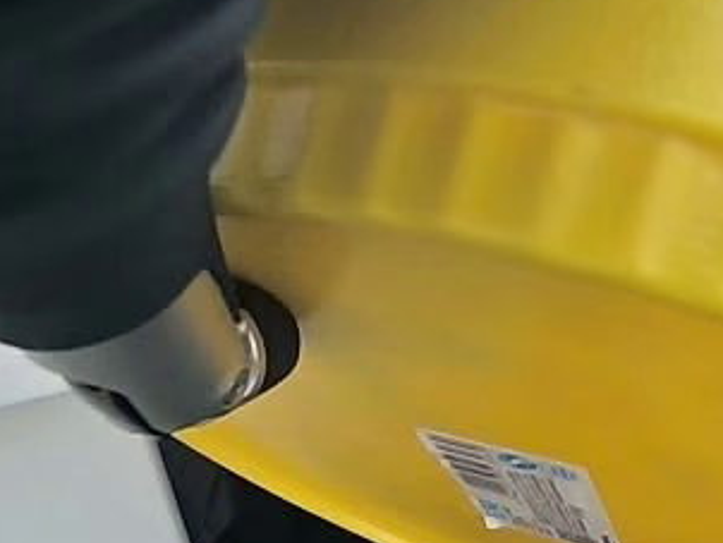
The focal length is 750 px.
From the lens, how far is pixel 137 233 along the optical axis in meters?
0.078

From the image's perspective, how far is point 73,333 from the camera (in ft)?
0.286

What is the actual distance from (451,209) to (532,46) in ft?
0.066

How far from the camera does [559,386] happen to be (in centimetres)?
13.1

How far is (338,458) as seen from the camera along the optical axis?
7.92 inches

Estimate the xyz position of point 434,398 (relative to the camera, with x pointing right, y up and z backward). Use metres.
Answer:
(0.015, -0.025, -0.153)

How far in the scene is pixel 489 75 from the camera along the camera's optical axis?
0.263 feet

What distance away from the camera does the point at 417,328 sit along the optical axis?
12.9 cm

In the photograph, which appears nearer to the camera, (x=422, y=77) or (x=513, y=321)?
(x=422, y=77)

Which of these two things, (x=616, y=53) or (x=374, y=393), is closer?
(x=616, y=53)

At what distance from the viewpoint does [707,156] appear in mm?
74

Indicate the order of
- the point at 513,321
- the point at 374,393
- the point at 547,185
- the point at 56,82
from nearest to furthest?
the point at 56,82 < the point at 547,185 < the point at 513,321 < the point at 374,393

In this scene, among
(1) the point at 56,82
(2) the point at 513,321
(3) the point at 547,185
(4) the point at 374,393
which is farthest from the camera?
(4) the point at 374,393

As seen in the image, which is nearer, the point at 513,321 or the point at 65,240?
the point at 65,240

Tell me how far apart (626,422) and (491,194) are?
0.071 metres

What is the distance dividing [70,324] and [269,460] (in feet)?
0.453

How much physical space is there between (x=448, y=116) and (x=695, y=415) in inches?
2.88

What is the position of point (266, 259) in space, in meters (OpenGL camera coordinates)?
(-0.015, 0.002, -0.125)

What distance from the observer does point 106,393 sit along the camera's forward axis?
0.332 feet

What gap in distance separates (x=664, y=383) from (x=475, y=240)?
0.052 m

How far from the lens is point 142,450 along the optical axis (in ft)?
1.292

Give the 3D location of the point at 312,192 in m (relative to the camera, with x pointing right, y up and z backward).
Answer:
(-0.006, 0.010, -0.092)

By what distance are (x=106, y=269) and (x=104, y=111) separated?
0.021 m
